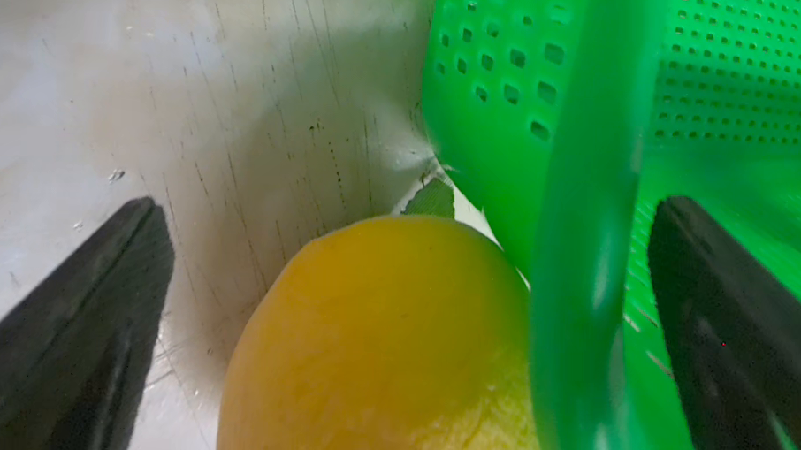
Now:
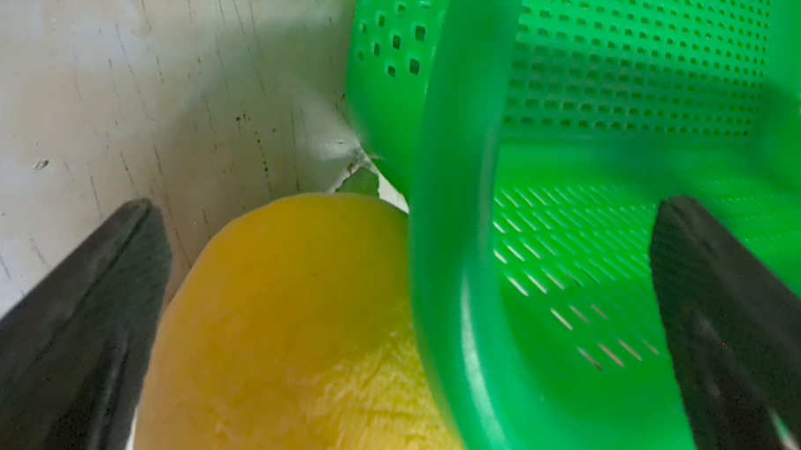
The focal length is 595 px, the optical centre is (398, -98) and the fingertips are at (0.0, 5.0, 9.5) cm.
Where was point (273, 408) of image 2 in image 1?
out of view
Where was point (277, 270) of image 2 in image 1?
[364, 305]
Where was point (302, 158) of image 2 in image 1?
[375, 168]
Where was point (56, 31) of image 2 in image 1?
[131, 39]
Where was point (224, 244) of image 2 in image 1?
[307, 261]
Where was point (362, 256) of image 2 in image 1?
[453, 295]
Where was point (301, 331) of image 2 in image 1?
[392, 381]
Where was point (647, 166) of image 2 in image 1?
[722, 178]
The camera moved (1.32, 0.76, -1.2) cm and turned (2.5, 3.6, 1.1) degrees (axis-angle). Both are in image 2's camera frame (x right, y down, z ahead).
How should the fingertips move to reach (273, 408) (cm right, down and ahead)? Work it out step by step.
In image 1: out of view, so can't triangulate
Depth by eye ≈ 11.1 cm
Right of the camera ≈ -2.4 cm
Down from the camera ≈ 8.9 cm
Offset = (right, down, depth) − fingertips = (-2.4, 8.9, 11.1) − (0.0, 5.0, 9.5) = (-2.4, 3.9, 1.6) cm
Would closing now pinch that exact spot? no
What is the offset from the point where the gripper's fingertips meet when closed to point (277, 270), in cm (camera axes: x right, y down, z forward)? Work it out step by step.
In image 1: (364, 305)
Lens distortion: small
Without the rotation = (364, 305) rotated by (-2.5, -3.6, -1.1) degrees = (333, 347)
Shift in y = 347 − 270 = 77 px
Pixels from centre = 347 − (-98) = 445 px
Depth = (focal length × move down − pixels from centre × move ahead) / shift = (595 × 0.76 − 445 × (-1.2)) / 77 = (452.2 − (-534)) / 77 = 986.2 / 77 = 12.8 cm
Right of the camera ≈ -2.6 cm
Down from the camera ≈ 7.4 cm
Offset = (right, down, depth) − fingertips = (-2.6, 7.4, 12.8) − (0.0, 5.0, 9.5) = (-2.6, 2.4, 3.3) cm
Would closing now pinch that exact spot? no
